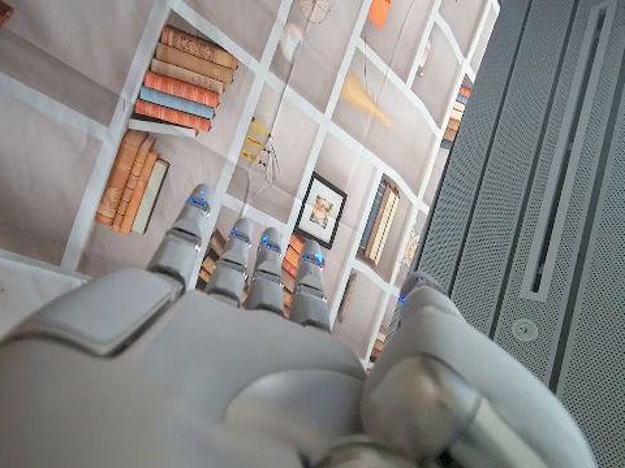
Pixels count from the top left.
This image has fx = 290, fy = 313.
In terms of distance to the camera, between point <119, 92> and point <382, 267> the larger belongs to point <382, 267>.
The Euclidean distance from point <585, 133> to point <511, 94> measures 0.418 meters.
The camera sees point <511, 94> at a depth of 1.547 meters.
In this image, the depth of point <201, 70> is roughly 0.422 meters.
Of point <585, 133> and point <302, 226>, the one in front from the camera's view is point <302, 226>.
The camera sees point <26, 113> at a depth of 0.315 meters.
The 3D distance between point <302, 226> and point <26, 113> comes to 0.413 meters.
